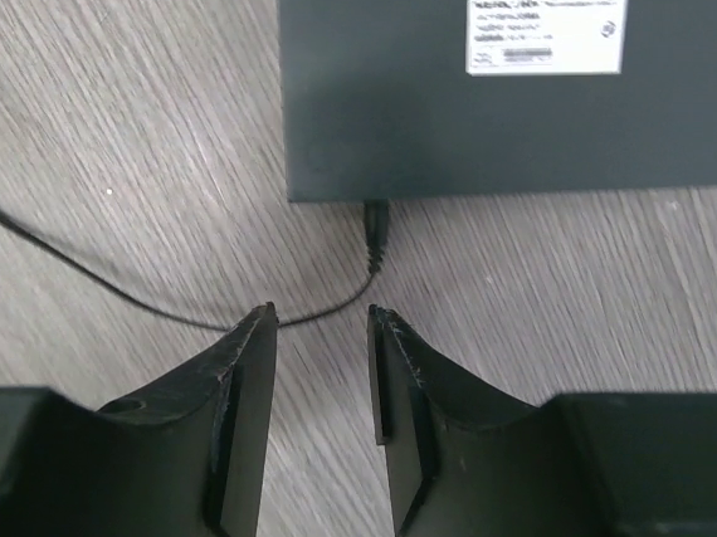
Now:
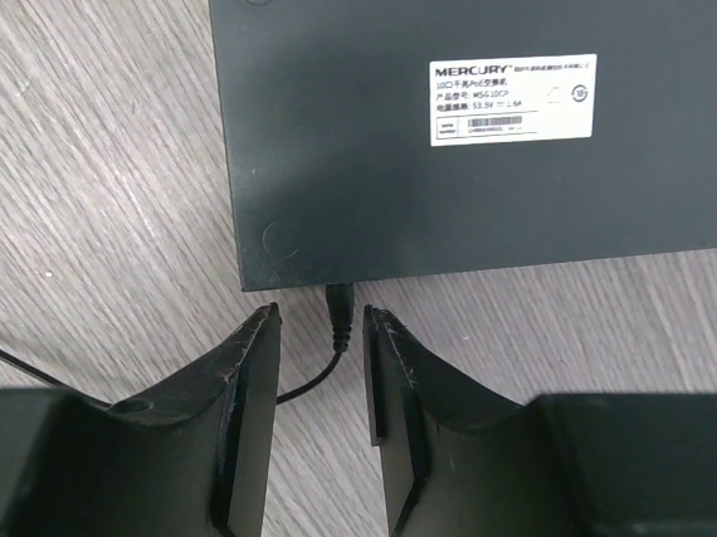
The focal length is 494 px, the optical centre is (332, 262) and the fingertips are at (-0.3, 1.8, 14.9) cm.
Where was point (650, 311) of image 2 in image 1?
[669, 266]
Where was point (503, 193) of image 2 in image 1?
[531, 122]
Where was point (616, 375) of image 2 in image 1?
[634, 329]
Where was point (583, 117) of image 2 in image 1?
[610, 52]
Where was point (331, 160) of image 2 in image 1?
[373, 84]
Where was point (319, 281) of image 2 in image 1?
[356, 199]
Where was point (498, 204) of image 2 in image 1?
[526, 133]
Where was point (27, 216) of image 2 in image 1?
[94, 136]
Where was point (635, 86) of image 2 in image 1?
[662, 24]
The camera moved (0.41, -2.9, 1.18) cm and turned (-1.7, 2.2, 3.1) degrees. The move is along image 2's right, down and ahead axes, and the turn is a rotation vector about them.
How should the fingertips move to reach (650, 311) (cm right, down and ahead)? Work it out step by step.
Same point in image 1: (669, 266)
Lens distortion: small
Without the rotation = (669, 266) rotated by (1.7, -2.2, -3.1) degrees = (641, 234)
Shift in y = 234 − 311 = -77 px
Pixels from centre = 234 − 262 = -28 px
Depth = (focal length × move down − pixels from centre × move ahead) ÷ shift = (494 × (-2.9) − (-28) × 1.18) ÷ (-77) = (-1432.6 − (-33.04)) ÷ (-77) = -1399.56 ÷ (-77) = 18.2 cm
Right of the camera ≈ 11.9 cm
Down from the camera ≈ 1.8 cm
From the fingertips = (right, down, depth) − fingertips = (11.9, 1.8, 18.2) − (-0.3, 1.8, 14.9) = (12.2, 0.0, 3.3) cm
Between the fingers? no
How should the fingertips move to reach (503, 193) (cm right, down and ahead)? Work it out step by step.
Same point in image 1: (531, 122)
Lens distortion: small
Without the rotation = (531, 122) rotated by (1.7, -2.2, -3.1) degrees = (503, 98)
Shift in y = 98 − 193 = -95 px
Pixels from centre = 98 − 262 = -164 px
Depth = (focal length × move down − pixels from centre × move ahead) ÷ shift = (494 × (-2.9) − (-164) × 1.18) ÷ (-95) = (-1432.6 − (-193.52)) ÷ (-95) = -1239.08 ÷ (-95) = 13.0 cm
Right of the camera = (x − centre x) × depth ÷ focal length = (503 − 332) × 13.0 ÷ 494 = 4.5 cm
Down from the camera = (y − centre y) × depth ÷ focal length = (193 − 262) × 13.0 ÷ 494 = -1.8 cm
From the fingertips = (right, down, depth) − fingertips = (4.5, -1.8, 13.0) − (-0.3, 1.8, 14.9) = (4.8, -3.6, -1.9) cm
Between the fingers? no
